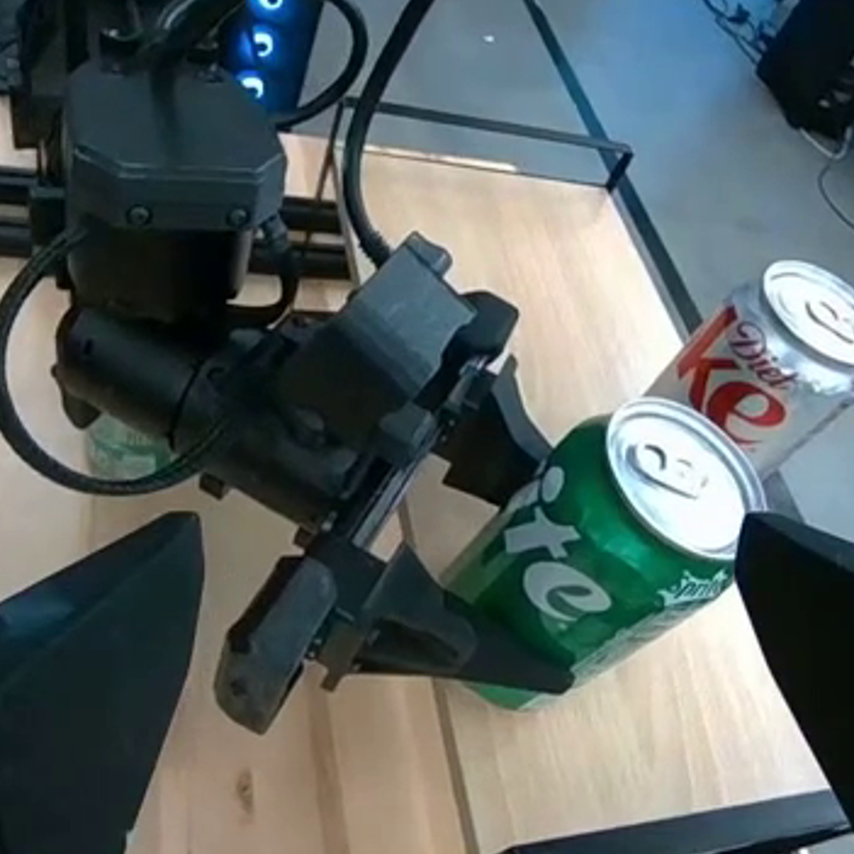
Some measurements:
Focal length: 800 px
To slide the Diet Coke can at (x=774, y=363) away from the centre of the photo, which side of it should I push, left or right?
left
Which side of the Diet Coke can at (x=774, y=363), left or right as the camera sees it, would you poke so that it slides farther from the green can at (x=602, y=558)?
left
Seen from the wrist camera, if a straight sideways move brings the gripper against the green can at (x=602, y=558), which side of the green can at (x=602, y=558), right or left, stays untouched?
right
